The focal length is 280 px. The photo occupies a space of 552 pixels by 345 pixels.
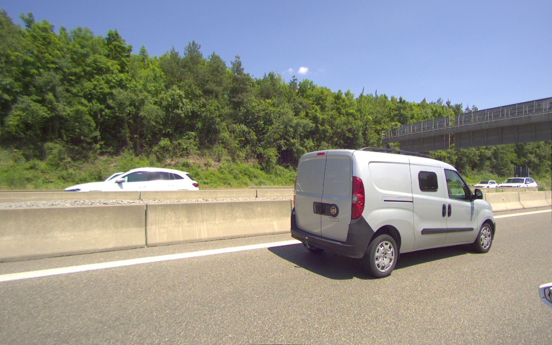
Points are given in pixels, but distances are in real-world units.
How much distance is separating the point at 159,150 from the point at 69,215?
3008 centimetres

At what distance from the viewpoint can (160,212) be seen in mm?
5860

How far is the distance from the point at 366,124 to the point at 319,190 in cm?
4894

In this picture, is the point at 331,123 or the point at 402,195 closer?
the point at 402,195

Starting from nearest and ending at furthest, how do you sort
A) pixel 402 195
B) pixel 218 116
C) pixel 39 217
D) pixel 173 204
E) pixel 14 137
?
1. pixel 402 195
2. pixel 39 217
3. pixel 173 204
4. pixel 14 137
5. pixel 218 116

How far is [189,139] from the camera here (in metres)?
34.8

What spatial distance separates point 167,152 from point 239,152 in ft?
30.0

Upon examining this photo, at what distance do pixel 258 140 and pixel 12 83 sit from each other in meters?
26.7

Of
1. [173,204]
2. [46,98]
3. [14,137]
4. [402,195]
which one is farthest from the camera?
[14,137]

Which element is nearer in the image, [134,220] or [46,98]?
[134,220]

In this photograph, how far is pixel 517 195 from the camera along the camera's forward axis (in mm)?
14860

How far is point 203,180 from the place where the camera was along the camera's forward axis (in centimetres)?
1092

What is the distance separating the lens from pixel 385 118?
185 ft

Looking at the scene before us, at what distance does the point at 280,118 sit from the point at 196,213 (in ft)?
117

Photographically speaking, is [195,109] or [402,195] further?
[195,109]

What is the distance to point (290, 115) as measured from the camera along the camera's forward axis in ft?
131

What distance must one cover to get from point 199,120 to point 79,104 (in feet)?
44.2

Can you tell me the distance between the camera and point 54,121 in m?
29.1

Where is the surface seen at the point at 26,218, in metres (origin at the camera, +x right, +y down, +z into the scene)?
(-4.26, 0.72, 4.80)

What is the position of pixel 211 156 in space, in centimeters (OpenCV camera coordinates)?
(-878, -229, 3725)

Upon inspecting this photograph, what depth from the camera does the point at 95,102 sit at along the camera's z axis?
29310 millimetres

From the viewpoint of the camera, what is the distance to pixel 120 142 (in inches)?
1328

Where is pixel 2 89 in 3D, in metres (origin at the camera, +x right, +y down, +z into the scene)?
(-26.46, -7.88, 27.16)
